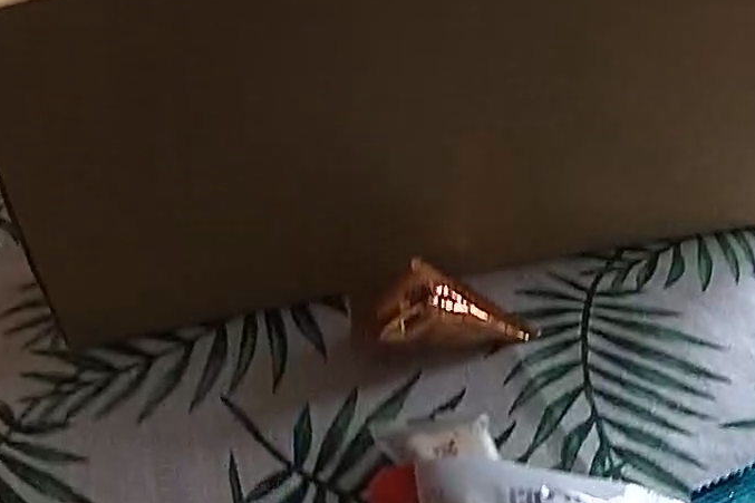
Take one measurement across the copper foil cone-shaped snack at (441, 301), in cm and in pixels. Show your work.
Actual span ≈ 2.4 cm
Edge pixels: (440, 270), (443, 349)
Span in the image = √((443 − 440)² + (349 − 270)²) = 79 px
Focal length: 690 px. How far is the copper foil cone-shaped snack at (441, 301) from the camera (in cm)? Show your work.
Distance = focal length × actual span ÷ span in the image = 690 × 2.4 ÷ 79 = 21.0 cm
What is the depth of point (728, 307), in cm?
23.5
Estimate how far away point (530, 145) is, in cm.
20.8
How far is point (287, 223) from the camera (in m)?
0.203
